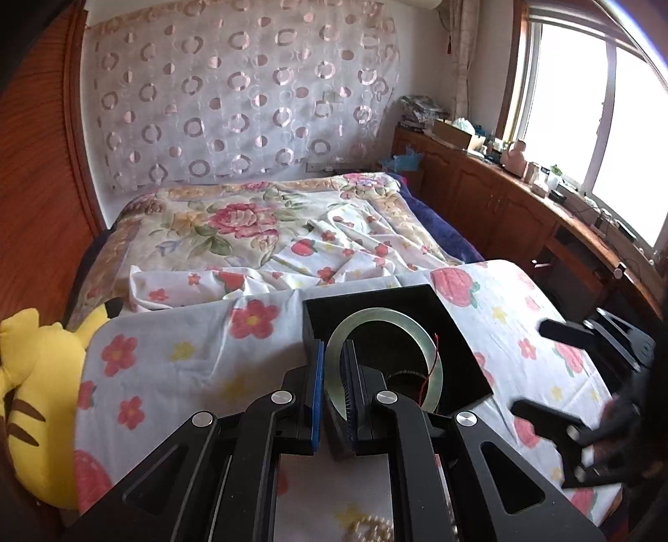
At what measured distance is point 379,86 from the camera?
5.008 ft

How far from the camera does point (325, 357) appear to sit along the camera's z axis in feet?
0.41

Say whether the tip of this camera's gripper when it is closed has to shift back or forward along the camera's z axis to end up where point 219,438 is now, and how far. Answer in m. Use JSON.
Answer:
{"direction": "back", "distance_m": 0.067}

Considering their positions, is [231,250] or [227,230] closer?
[231,250]

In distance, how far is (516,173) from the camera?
1.21 metres

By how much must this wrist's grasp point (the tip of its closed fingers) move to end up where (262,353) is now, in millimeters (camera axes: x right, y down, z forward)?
(-68, 33, 104)

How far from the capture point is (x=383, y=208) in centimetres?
105.8

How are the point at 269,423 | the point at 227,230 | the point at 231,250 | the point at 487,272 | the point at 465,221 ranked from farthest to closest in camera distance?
the point at 465,221
the point at 227,230
the point at 231,250
the point at 487,272
the point at 269,423

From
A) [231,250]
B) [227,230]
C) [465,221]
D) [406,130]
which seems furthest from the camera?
[406,130]

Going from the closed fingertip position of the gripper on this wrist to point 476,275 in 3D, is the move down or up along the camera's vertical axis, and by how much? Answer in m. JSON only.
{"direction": "up", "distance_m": 0.048}

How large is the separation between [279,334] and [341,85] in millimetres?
1932

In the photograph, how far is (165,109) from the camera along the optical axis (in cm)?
114.9

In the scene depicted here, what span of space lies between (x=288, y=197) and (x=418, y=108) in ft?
4.75

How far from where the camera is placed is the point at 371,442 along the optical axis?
0.06 m

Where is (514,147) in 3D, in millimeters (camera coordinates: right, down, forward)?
(1122, -844, 1132)

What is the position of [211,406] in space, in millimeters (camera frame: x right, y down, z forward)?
(-107, 107, 188)

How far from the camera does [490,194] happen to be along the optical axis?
48.47 inches

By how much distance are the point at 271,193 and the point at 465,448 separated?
1.18m

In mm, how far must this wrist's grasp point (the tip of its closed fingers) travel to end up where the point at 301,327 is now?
135

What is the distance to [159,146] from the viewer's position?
1.31 meters

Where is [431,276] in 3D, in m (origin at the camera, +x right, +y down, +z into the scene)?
(0.135, -0.010, 0.340)

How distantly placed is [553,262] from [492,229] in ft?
1.45

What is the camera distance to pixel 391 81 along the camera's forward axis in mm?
1520

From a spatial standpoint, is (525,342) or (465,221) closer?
(525,342)

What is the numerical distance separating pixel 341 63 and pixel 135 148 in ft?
5.21

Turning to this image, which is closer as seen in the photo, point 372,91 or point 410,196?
point 410,196

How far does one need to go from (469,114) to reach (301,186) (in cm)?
157.2
